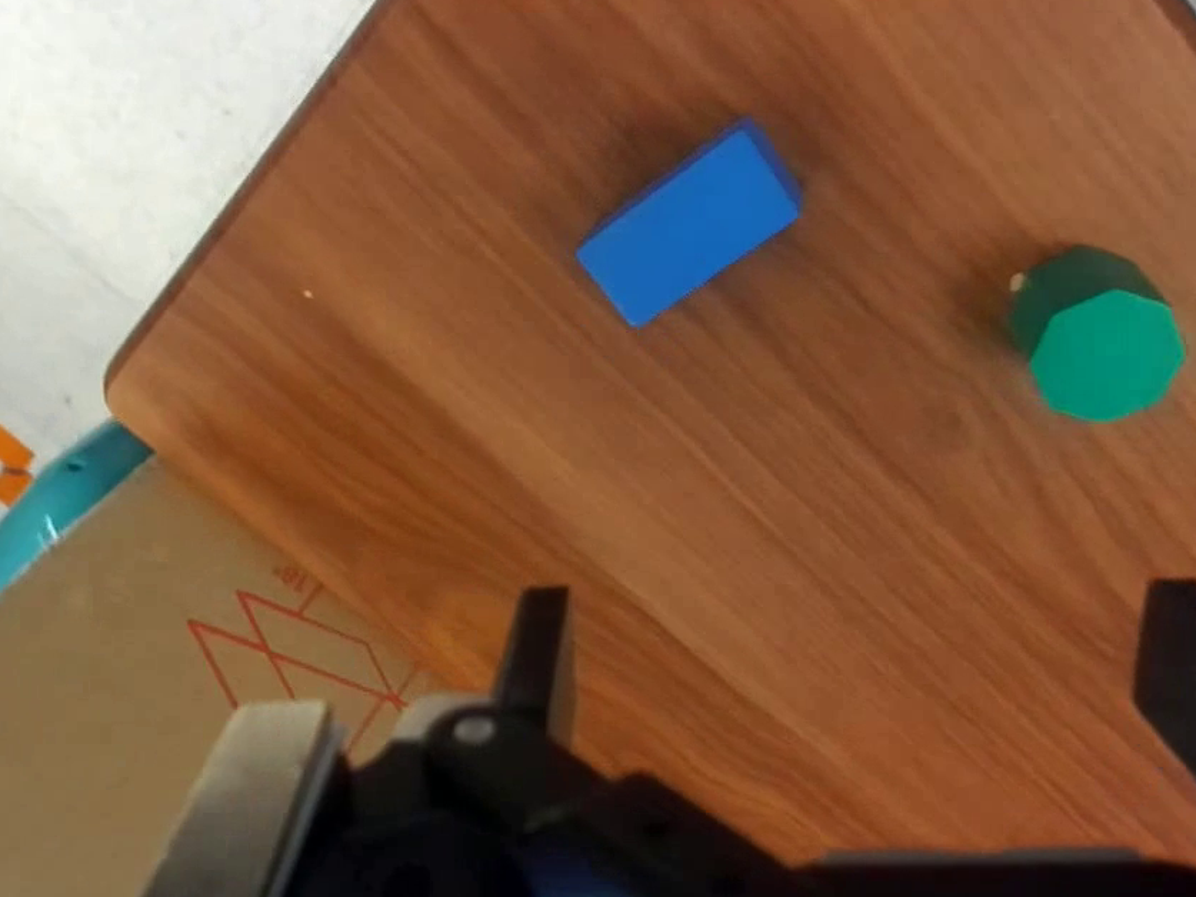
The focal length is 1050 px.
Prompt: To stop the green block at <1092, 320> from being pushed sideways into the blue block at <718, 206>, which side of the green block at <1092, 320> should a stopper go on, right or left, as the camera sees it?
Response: left

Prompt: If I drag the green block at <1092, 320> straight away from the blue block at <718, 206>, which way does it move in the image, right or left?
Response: right

